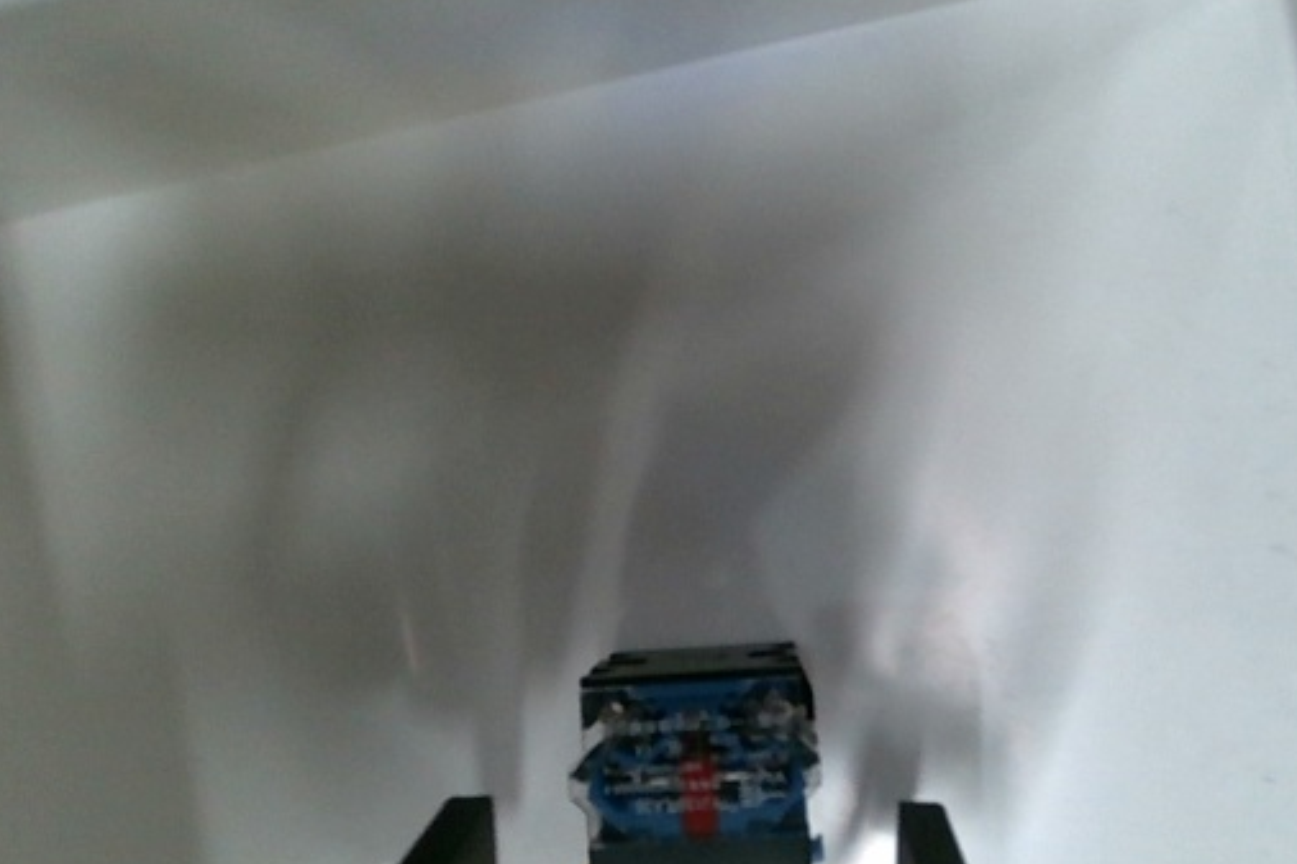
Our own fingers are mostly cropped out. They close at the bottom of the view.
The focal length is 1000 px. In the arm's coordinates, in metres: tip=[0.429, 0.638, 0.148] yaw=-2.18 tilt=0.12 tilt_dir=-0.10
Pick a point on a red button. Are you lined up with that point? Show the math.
Red button: pixel (701, 806)
Going straight down, the gripper lands at: (702, 849)
Offset right in the picture ≈ 0.003 m
Offset up in the picture ≈ 0.014 m
Picture right, in the arm's axes = (cos(yaw), sin(yaw)) = (cos(-2.18), sin(-2.18)) = (-0.572, -0.820)
Picture up, in the arm's axes = (-sin(yaw), cos(yaw)) = (0.820, -0.572)
Move = offset right × picture right + offset up × picture up = 0.003 × (-0.572, -0.820) + 0.014 × (0.820, -0.572) = (0.010, -0.010) m
New position = tip + move = (0.429, 0.638) + (0.010, -0.010) = (0.439, 0.628) m
Distance to move = √(0.010² + (-0.010)²) = 0.014 m
Lined up (within 0.02 m)? 0.014 < 0.02, so yes
